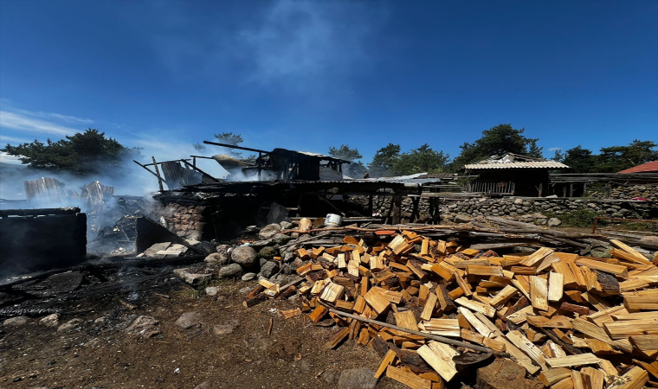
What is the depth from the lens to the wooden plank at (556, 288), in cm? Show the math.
Opposite edges: (556, 272), (555, 302)
Actual size across the line of sight ≈ 39.1 cm
Size in pixels = √((556 - 555)² + (302 - 272)²) = 30 px
Focal length ≈ 250 px
Depth = focal length × actual size / size in pixels = 250 × 39.1 / 30 = 325.8 cm
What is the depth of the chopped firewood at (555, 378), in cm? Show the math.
Opposite edges: (542, 382), (570, 369)
Actual size across the line of sight ≈ 34.0 cm
Size in pixels = √((570 - 542)² + (382 - 369)²) = 31 px
Depth = focal length × actual size / size in pixels = 250 × 34.0 / 31 = 274.2 cm
